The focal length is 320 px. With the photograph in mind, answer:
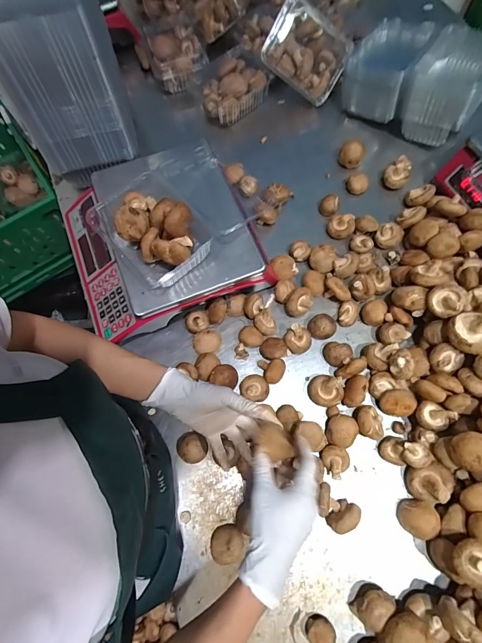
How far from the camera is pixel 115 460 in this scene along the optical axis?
302mm

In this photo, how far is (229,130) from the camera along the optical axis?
29.97 inches

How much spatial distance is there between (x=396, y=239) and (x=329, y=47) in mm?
487

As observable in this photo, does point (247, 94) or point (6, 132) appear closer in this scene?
point (247, 94)

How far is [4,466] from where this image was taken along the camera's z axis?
0.219 meters

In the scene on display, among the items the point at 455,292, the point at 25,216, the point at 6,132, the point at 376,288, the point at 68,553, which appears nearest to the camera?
the point at 68,553

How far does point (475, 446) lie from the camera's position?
1.430 ft

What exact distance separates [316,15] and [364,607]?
1050 mm

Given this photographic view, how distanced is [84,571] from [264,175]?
730 millimetres

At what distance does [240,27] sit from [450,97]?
52.3cm

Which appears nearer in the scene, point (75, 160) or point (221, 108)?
point (75, 160)

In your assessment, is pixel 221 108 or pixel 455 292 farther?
pixel 221 108

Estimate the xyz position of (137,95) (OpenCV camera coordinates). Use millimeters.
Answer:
(-266, -583, 837)

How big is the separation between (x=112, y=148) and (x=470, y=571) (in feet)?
2.794

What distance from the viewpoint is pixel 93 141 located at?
59.5 centimetres

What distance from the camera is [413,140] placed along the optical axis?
711 millimetres

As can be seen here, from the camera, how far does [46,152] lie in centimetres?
61.1

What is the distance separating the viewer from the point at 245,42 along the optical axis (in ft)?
2.681

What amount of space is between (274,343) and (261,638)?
16.23 inches

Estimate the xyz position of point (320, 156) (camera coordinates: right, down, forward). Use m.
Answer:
(0.177, -0.366, 0.718)

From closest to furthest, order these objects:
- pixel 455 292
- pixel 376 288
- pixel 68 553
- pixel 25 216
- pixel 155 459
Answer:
1. pixel 68 553
2. pixel 155 459
3. pixel 455 292
4. pixel 376 288
5. pixel 25 216

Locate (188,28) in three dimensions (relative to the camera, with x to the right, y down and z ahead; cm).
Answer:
(-12.4, -69.7, 77.0)

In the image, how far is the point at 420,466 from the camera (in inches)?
18.69
